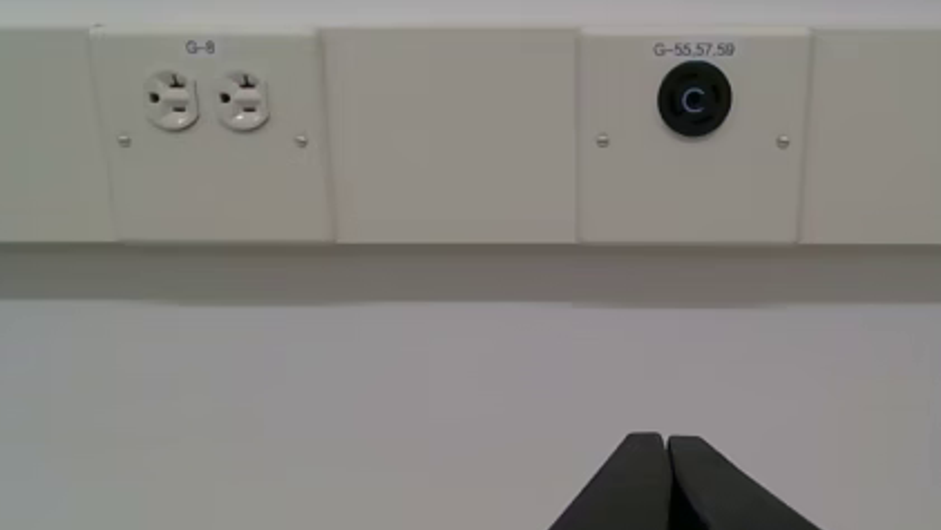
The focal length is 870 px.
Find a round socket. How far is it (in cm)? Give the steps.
Pixel: (694, 97)
Opposite edges: (695, 61), (695, 137)
Apparent span = 137 - 61 = 76 px
True span ≈ 4.0 cm
Distance = focal length × true span / apparent span = 870 × 4.0 / 76 = 45.8 cm
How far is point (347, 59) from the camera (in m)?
0.462
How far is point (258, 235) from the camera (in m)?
0.493
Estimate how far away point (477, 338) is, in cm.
55.2
